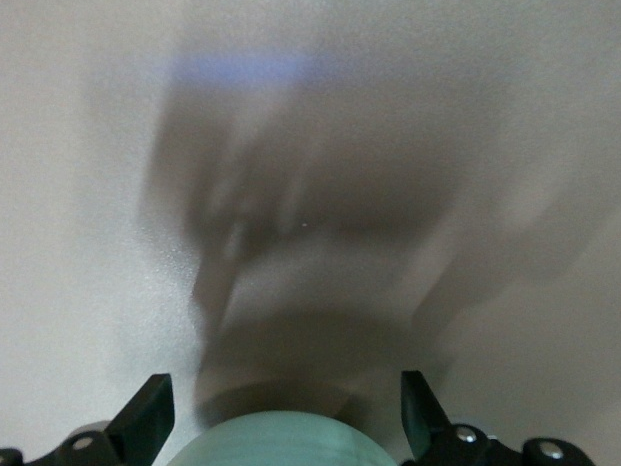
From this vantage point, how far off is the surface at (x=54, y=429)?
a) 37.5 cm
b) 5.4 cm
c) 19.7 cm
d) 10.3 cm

c)

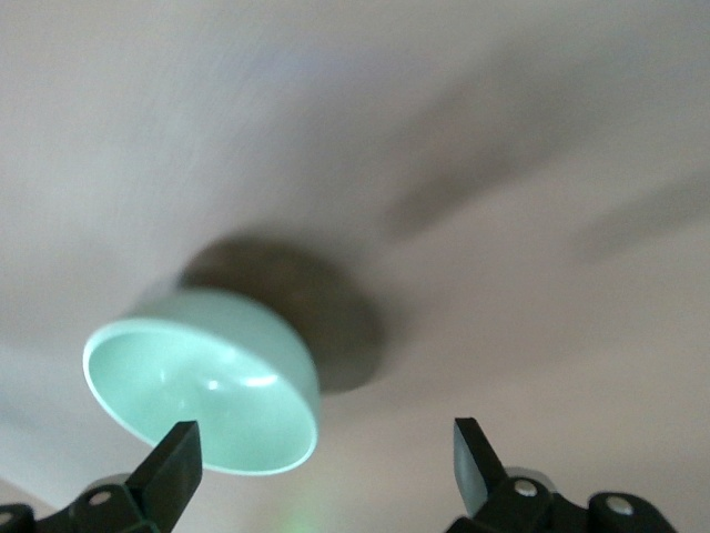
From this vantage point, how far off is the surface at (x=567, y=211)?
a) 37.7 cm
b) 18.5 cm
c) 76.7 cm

b)

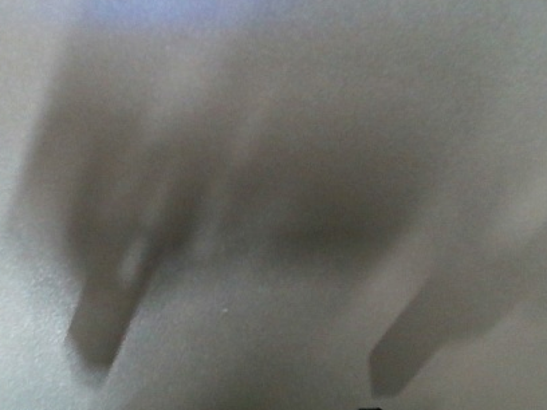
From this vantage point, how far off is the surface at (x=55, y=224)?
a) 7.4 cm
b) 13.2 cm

b)

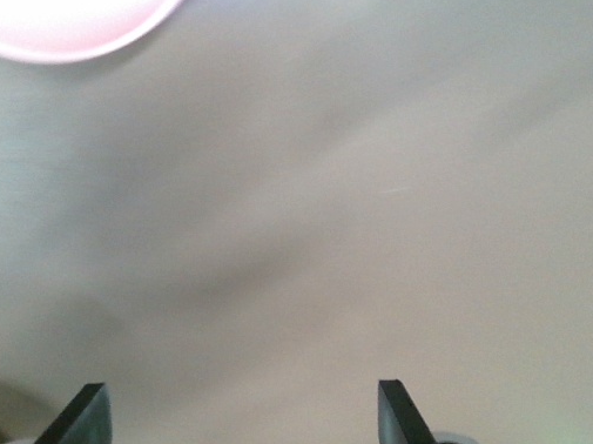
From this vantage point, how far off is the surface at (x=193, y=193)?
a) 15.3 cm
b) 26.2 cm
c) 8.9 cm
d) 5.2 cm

b)

